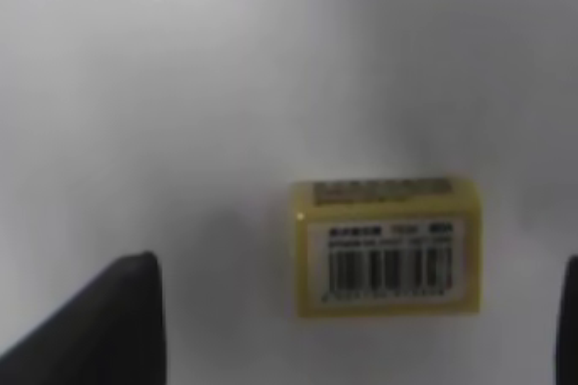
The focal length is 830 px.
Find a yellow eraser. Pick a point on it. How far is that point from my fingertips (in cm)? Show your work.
Where the fingertips would meet: at (360, 337), depth ≈ 12.0 cm
Yellow eraser: at (384, 247), depth ≈ 13.9 cm
Ahead = object depth − fingertip depth = 13.9 − 12.0 = 1.9 cm
Right of the fingertips ≈ 0.4 cm
Down from the fingertips ≈ -0.9 cm
Distance = √(ahead² + right² + down²) = √(1.9² + 0.4² + (-0.9)²) = 2.1 cm
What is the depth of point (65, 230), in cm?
14.8
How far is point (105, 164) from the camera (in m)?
0.145
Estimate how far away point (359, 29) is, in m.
0.142
